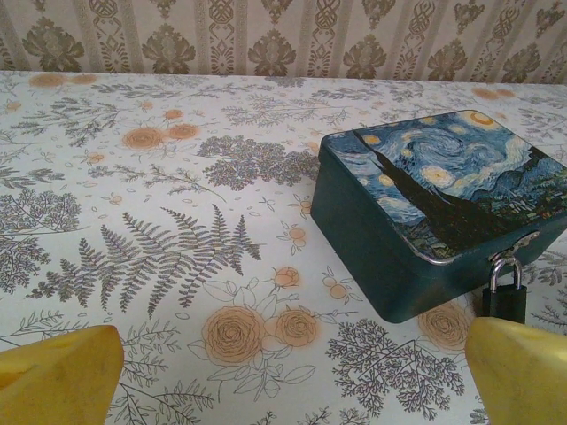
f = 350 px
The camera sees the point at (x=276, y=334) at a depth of 225 millimetres.
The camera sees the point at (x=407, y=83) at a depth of 529 millimetres.
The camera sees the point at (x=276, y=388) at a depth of 202 millimetres.
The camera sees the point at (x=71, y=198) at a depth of 290 millimetres.
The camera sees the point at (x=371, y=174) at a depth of 232 millimetres.
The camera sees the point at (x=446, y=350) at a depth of 229 millimetres.
